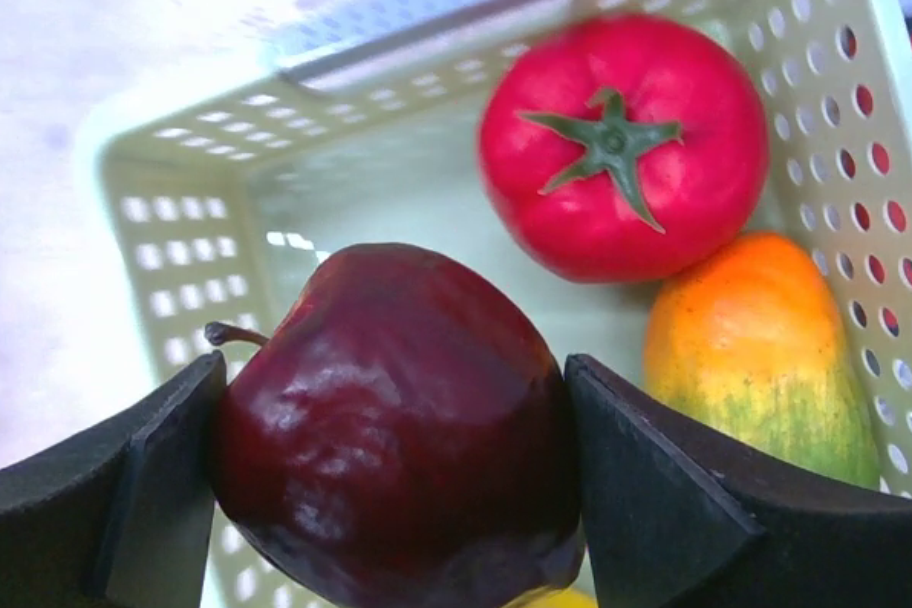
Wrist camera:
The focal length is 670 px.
For someone facing the camera, would it be right to tell them the red tomato at [623, 144] is on their left compared to the dark red fruit at [394, 431]?
A: yes
B: no
Answer: A
If your gaze crosses the photo side to side and lands on the dark red fruit at [394, 431] later than the red tomato at [623, 144], which edge is it heading toward, right or left?
A: right
B: left
Answer: B
Which fits the blank to make this true, farther from or closer to: 'the red tomato at [623, 144] is ___ the camera than the dark red fruit at [394, 431]'?
A: closer to
B: farther from
Answer: B
With image rows numbered from the top starting at zero, is the row number of the red tomato at [623, 144] smaller than that of the dark red fruit at [394, 431]?
A: yes
B: no
Answer: A
